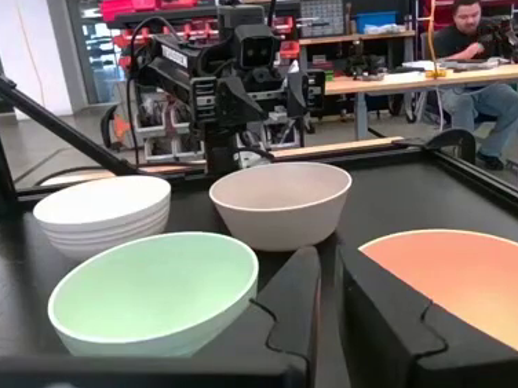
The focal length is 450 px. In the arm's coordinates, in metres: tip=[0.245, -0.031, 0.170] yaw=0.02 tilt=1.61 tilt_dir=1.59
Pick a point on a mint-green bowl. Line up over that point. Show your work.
Mint-green bowl: pixel (146, 302)
Where the gripper would land: below the picture
Offset right in the picture: about -0.141 m
Offset up in the picture: about 0.233 m
Picture right, in the arm's axes = (cos(yaw), sin(yaw)) = (cos(0.02), sin(0.02)) = (1.000, 0.020)
Picture up, in the arm's axes = (-sin(yaw), cos(yaw)) = (-0.020, 1.000)
Move = offset right * picture right + offset up * picture up = -0.141 * (1.000, 0.020) + 0.233 * (-0.020, 1.000) = (-0.146, 0.230) m
Goal = tip + move = (0.245, -0.031) + (-0.146, 0.230) = (0.099, 0.199) m
Length of the move = sqrt((-0.146)^2 + 0.230^2) = 0.272 m
Lined up before moving (within 0.02 m)? 0.272 >= 0.02, so no
